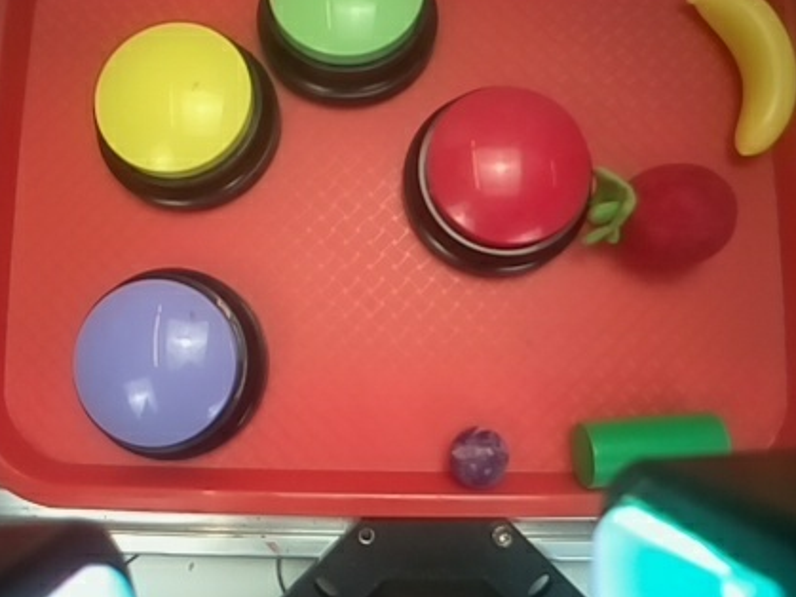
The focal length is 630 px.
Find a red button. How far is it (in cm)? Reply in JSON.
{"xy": [504, 170], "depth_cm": 25.7}
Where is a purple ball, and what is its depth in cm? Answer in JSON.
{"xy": [479, 457], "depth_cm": 27.2}
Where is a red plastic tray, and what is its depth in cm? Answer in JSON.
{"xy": [367, 345], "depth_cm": 29.3}
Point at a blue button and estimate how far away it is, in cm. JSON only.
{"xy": [160, 362], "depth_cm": 25.8}
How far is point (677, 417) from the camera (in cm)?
28.0
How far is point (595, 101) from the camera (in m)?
0.303
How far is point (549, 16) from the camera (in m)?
0.307
